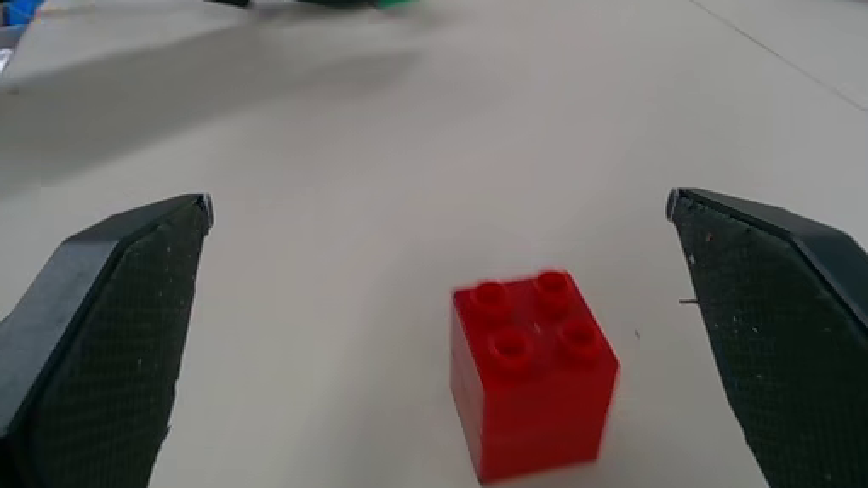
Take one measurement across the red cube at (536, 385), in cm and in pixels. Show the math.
Actual size ≈ 4.8 cm
Opposite edges: (512, 280), (556, 469)
Size in pixels = sqrt((556 - 512)^2 + (469 - 280)^2) = 194 px
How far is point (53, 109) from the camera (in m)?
0.319
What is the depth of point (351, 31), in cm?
38.4
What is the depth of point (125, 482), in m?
0.070
